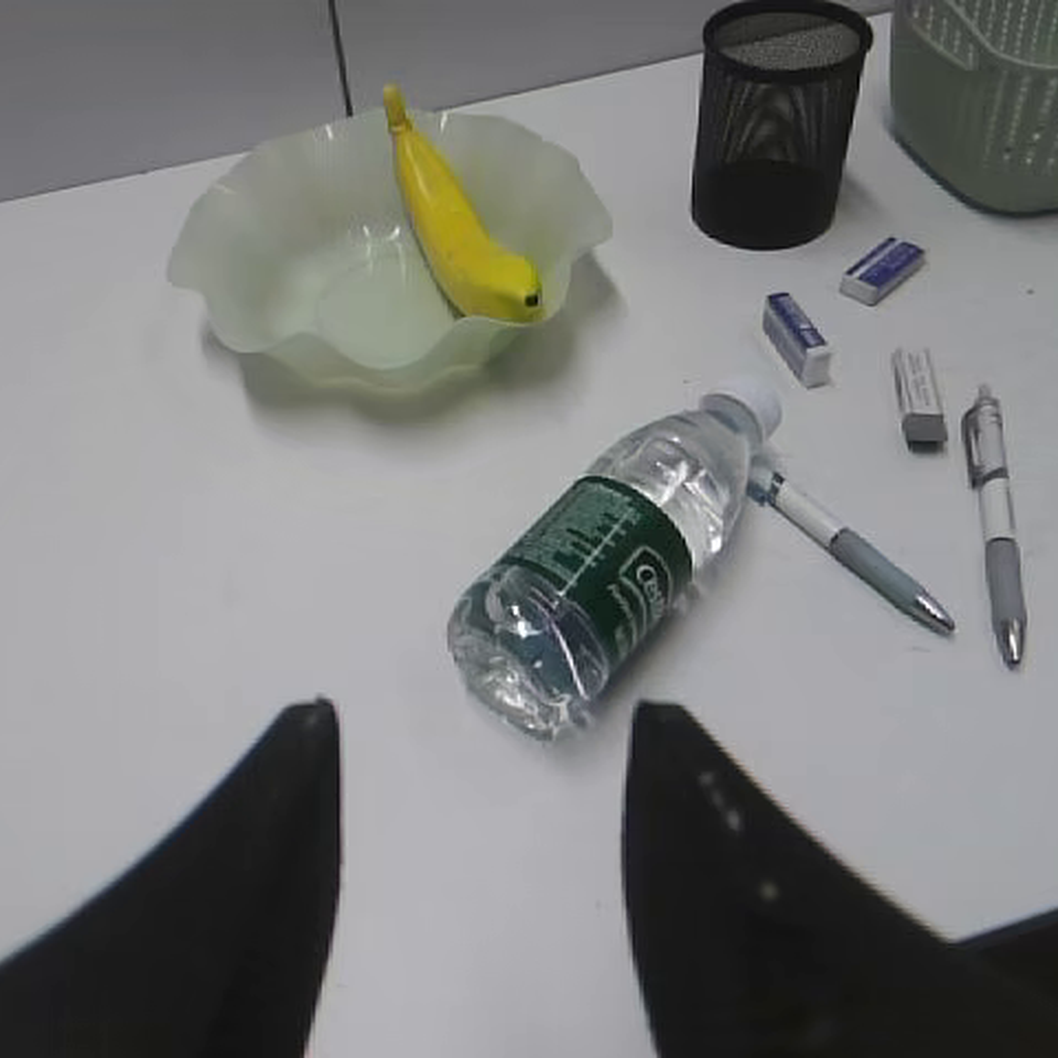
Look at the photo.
(1) In a depth image where larger numbers mean farther from the camera, which would have the smaller value, the blue-and-white eraser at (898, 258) or the bottle at (549, 622)?
Solution: the bottle
(2) Say someone nudges the blue-and-white eraser straight toward the middle of the picture. Would it slide left or right?
Solution: left
(3) Trimming a strip off just one side edge, which side, left or right, would you crop to cut out the bottle at (549, 622) but keep the blue-and-white eraser?
Solution: left
(4) If someone said the blue-and-white eraser is farther from the camera than the bottle at (549, 622), would they be right or wrong?
Solution: right
(5) Which side of the photo, top or bottom, should a crop start from so that the blue-and-white eraser disappears before the bottle at (549, 622)?
Solution: top
